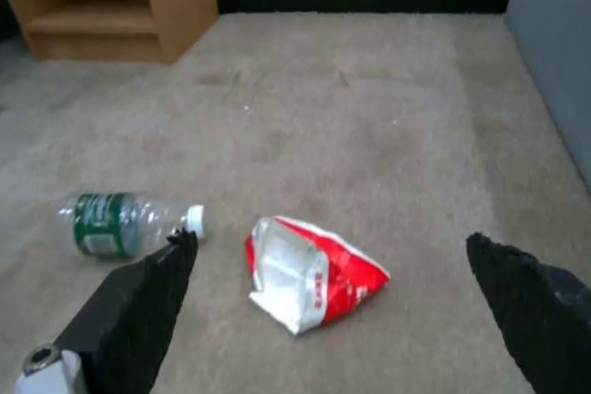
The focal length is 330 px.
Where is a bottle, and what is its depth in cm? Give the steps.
Pixel: (125, 220)
Endpoints: (67, 227), (204, 224)
Size in pixels = √((204 − 67)² + (227 − 224)²) = 137 px
Physical size ≈ 15.7 cm
Distance from the camera = focal length × physical size / size in pixels = 330 × 15.7 / 137 = 37.8 cm
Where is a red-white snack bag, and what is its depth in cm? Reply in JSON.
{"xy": [313, 274], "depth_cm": 33.2}
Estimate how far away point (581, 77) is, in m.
0.463
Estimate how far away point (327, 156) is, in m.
0.538
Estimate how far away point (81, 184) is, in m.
0.533
